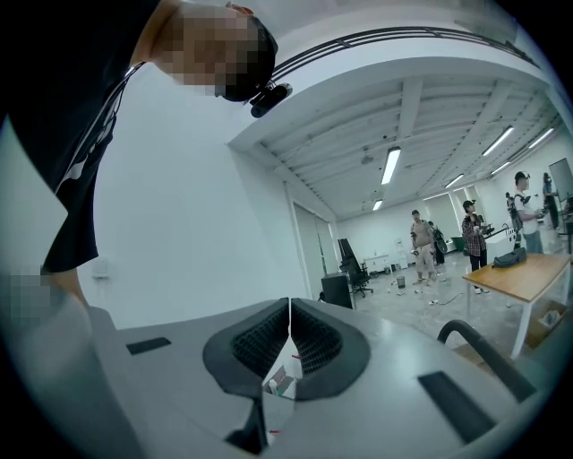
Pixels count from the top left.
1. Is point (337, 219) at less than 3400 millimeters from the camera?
No.
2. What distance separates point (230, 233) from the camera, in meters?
In camera coordinates, point (230, 233) has a depth of 0.979 meters.
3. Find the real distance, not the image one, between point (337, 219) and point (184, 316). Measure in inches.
Going straight from point (337, 219) to point (184, 316) covers 208.7 inches.
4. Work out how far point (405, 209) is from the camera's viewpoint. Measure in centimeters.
Along the camera's viewing axis, point (405, 209) is 401.3 centimeters out.
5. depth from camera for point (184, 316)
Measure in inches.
From the viewpoint of this photo, point (184, 316) is 21.3 inches away.
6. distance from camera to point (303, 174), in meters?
The z-distance from the camera to point (303, 174) is 2.325 meters.
